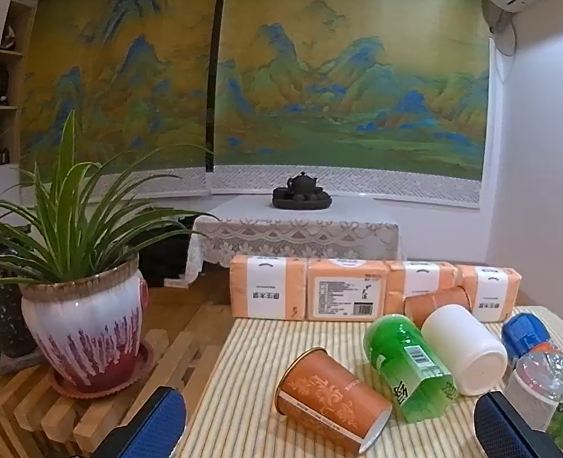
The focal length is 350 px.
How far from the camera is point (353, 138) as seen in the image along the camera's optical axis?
177.7 cm

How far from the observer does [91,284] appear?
31.6 cm

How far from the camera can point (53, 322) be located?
30.0cm

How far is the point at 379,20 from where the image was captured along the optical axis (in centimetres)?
161.7

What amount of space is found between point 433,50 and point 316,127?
2.556ft

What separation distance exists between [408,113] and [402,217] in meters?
0.571

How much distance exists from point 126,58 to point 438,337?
2155 mm

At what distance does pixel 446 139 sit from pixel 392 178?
0.376m

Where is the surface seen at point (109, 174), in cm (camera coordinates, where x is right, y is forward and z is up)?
(-103.9, 194.1, 35.7)

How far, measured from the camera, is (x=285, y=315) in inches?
19.89

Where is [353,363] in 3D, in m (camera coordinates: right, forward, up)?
(0.085, 0.397, -0.162)

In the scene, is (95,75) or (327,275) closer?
(327,275)

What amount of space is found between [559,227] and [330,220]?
38.31 inches

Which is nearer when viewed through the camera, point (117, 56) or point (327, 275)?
point (327, 275)

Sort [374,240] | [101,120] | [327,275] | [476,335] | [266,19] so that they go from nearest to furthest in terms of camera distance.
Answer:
[476,335], [327,275], [374,240], [266,19], [101,120]

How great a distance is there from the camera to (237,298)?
51.1 centimetres

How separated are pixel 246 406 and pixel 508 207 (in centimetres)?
177.0

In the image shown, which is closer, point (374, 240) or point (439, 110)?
point (374, 240)

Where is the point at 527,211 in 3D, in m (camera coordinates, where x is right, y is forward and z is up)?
(1.159, 1.390, 0.126)

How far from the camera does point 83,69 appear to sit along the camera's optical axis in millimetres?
1824

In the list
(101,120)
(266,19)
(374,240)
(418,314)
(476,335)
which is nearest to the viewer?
(476,335)

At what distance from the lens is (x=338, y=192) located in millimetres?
1846

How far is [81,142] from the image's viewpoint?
1.920 metres
